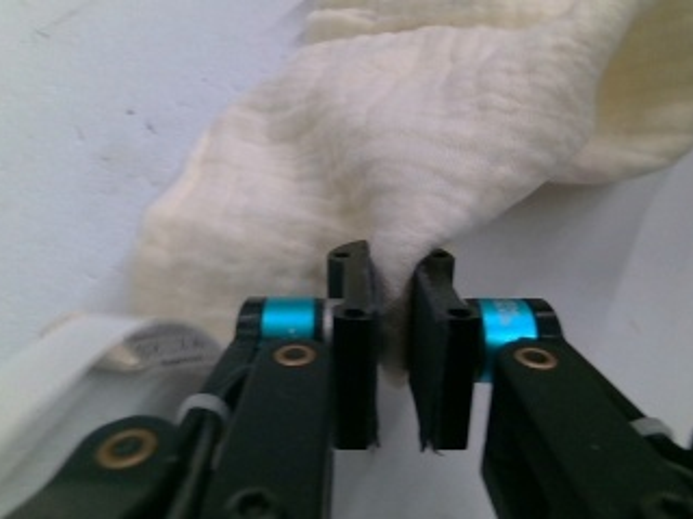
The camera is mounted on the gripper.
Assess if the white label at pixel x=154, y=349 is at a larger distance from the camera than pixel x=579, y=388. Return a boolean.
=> True
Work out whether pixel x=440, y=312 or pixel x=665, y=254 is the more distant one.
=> Pixel x=665, y=254
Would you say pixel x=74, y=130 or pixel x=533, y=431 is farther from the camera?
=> Pixel x=74, y=130
